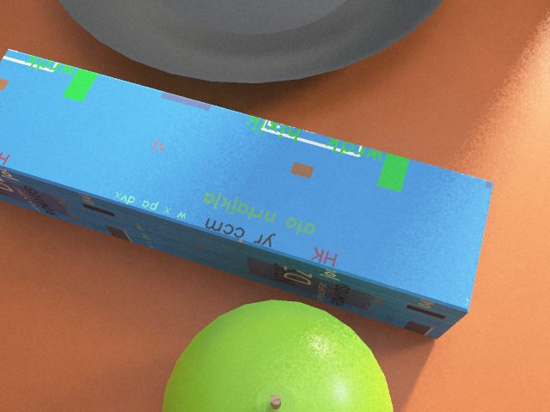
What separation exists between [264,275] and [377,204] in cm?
4.9

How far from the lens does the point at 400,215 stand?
0.616ft

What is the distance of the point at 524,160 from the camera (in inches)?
9.49

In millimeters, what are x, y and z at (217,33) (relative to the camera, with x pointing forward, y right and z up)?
(265, -26, 80)

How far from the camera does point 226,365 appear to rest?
15.0 cm

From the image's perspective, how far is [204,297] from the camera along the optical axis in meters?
0.218

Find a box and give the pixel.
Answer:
(242, 194)

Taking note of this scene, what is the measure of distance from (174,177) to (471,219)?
3.90 inches

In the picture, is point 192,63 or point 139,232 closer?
point 139,232

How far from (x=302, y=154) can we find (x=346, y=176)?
17 mm

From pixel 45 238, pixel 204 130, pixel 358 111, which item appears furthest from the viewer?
pixel 358 111

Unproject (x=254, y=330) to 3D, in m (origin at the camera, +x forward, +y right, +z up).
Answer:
(0.155, -0.005, -0.034)

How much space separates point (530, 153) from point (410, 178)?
0.263 feet

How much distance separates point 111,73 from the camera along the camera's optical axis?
26.3cm

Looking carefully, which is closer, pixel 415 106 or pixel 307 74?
pixel 307 74

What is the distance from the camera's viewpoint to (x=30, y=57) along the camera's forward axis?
0.710ft

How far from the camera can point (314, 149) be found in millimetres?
198

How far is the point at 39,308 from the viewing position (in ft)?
0.712
